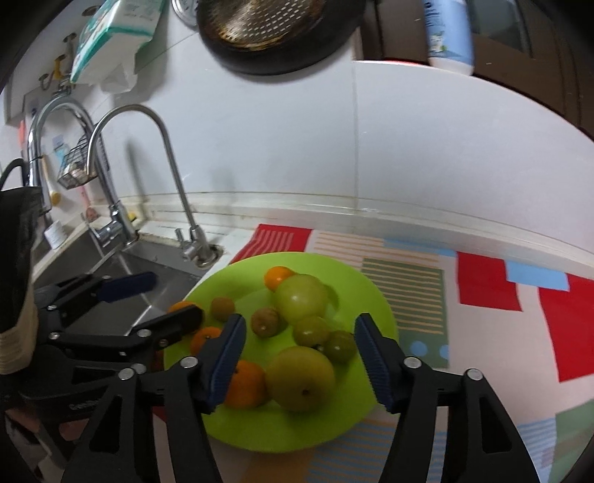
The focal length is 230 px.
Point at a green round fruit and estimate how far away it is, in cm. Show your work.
Position in the image: (300, 297)
Edge pixels: (274, 304), (327, 290)
Apparent size = sqrt((327 - 274)^2 + (304 - 290)^2) = 55 px
Physical size: about 4.9 cm
Distance = focal length * physical size / apparent size = 230 * 4.9 / 55 = 20.5 cm
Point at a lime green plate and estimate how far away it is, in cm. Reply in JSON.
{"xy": [267, 428], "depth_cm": 13.1}
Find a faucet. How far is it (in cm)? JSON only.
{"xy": [203, 253], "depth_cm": 33.4}
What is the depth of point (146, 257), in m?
0.386
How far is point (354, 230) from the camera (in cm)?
31.3
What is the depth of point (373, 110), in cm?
22.0
